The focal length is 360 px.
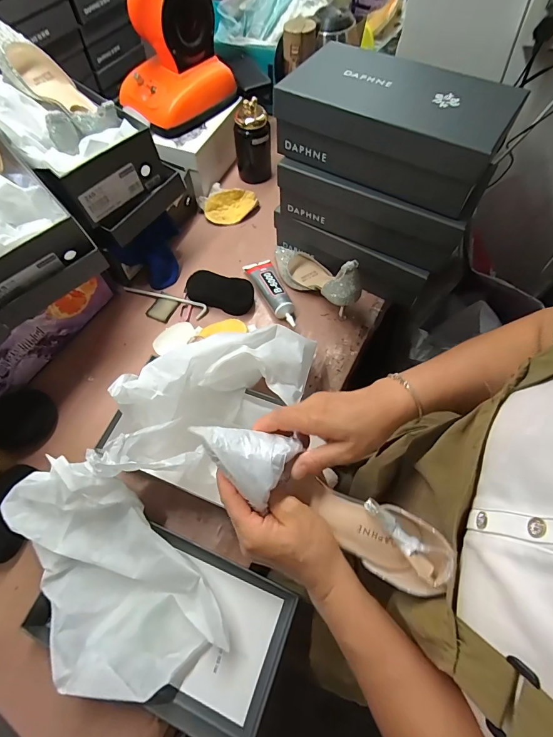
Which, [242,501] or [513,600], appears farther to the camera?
[242,501]

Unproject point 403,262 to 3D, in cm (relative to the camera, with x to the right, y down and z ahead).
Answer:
(20.5, -17.2, 59.0)

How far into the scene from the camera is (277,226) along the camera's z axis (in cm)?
68.3

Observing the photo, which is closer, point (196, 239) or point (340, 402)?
point (340, 402)

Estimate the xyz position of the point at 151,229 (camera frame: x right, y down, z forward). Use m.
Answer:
(-0.230, -0.256, 0.658)

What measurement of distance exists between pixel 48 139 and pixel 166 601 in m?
0.667

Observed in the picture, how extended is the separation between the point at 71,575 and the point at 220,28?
1175 mm

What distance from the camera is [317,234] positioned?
647mm

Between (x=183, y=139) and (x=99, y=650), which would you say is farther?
(x=183, y=139)

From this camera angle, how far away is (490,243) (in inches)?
36.85

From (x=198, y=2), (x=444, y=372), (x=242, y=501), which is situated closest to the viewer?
(x=242, y=501)

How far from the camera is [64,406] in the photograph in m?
0.610

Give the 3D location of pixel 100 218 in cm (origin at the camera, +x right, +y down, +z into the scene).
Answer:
(-28.0, -23.9, 56.9)

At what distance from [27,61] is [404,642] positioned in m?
0.912

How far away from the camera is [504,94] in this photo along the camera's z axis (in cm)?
48.2

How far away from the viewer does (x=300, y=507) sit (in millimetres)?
329

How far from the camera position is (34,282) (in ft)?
1.610

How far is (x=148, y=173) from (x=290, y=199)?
23.7cm

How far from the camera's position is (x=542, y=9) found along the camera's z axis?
2.044 ft

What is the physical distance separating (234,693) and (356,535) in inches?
10.93

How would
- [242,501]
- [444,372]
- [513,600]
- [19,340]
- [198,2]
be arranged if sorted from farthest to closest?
[198,2] → [19,340] → [444,372] → [242,501] → [513,600]

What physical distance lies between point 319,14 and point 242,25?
0.693ft

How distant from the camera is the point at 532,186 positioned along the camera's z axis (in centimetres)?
81.6
